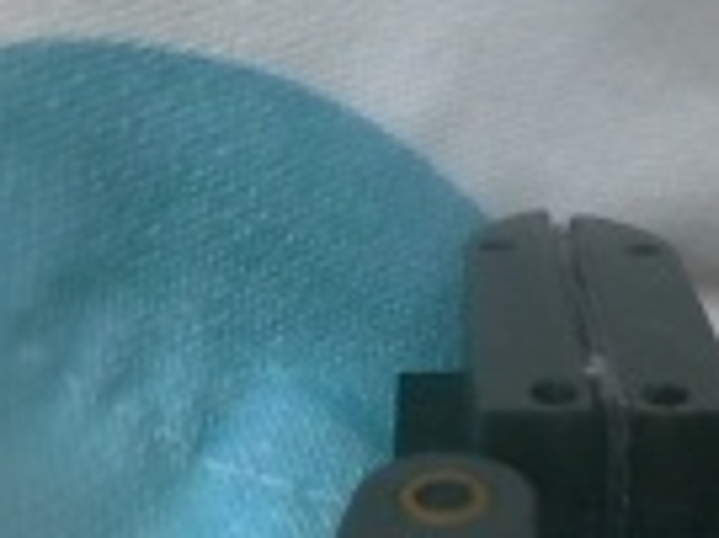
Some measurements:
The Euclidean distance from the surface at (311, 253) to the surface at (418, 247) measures 1.0 centimeters.
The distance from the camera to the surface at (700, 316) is 8.7 centimeters.
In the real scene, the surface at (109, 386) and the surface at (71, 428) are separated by 0.6 centimeters, point to point.
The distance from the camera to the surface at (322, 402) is 12.0 centimeters.
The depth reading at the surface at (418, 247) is 11.4 centimeters.
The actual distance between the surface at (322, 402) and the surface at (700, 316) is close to 4.5 centimeters.
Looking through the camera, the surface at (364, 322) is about 11.7 centimeters away.
